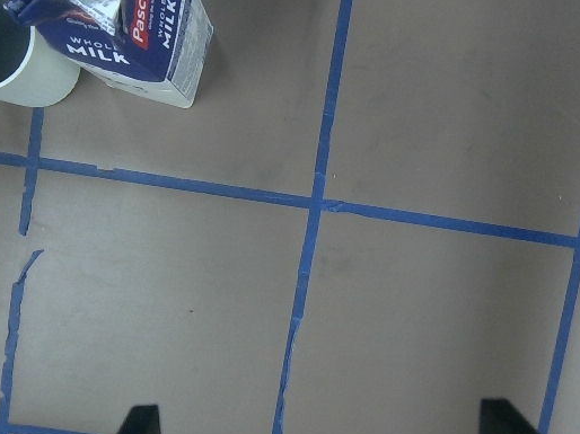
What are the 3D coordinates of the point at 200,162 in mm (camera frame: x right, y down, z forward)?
(-77, -46, 447)

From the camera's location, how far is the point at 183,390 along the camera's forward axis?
0.46 metres

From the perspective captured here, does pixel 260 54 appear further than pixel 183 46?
Yes

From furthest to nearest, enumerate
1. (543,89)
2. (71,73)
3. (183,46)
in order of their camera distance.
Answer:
(543,89)
(71,73)
(183,46)

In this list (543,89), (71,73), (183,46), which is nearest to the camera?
(183,46)

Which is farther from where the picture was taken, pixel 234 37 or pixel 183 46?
pixel 234 37

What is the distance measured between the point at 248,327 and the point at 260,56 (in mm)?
232

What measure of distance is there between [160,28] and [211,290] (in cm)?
22.8

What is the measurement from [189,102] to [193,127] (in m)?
0.03

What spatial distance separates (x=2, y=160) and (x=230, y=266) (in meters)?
0.21

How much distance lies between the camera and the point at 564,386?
47.4 centimetres

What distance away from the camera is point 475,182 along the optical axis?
0.46m

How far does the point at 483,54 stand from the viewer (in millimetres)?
448

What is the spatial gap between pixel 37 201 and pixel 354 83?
28.8 cm

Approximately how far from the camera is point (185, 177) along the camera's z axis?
17.60 inches

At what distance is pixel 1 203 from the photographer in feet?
1.46

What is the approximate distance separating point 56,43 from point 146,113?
14.8 centimetres

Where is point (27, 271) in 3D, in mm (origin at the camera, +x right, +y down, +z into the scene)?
(-227, 47, 449)

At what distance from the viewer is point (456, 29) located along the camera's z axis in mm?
445

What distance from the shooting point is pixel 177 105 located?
0.43 meters

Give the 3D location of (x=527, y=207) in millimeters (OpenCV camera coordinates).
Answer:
(206, -8, 460)

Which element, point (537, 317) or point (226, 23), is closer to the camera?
point (226, 23)

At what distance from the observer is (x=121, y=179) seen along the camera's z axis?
445 mm
